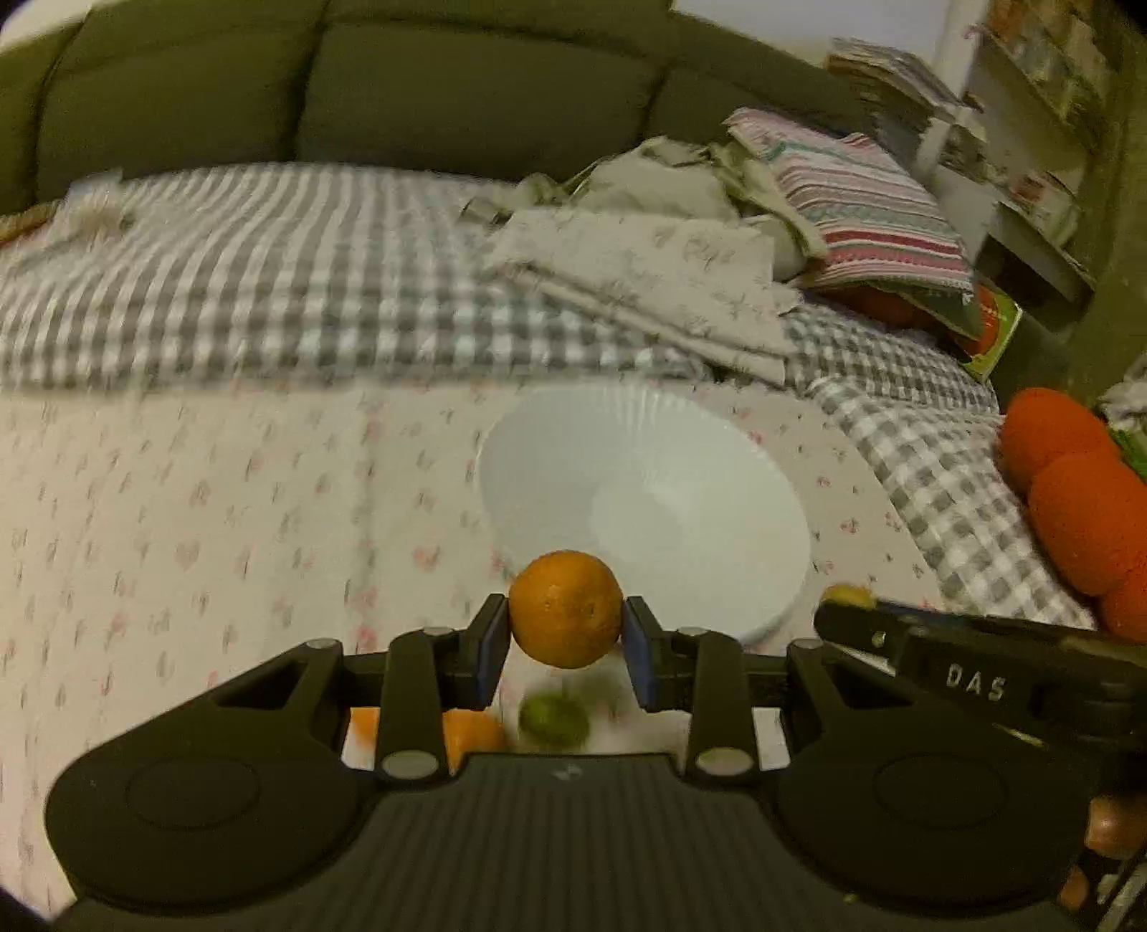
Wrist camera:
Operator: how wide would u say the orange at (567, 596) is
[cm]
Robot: 3.1cm, roughly.
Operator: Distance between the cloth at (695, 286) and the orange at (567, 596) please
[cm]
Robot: About 48.4cm apart.
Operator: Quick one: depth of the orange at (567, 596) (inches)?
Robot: 5.5in, roughly.
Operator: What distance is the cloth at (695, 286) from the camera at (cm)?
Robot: It's roughly 53.7cm from the lens.
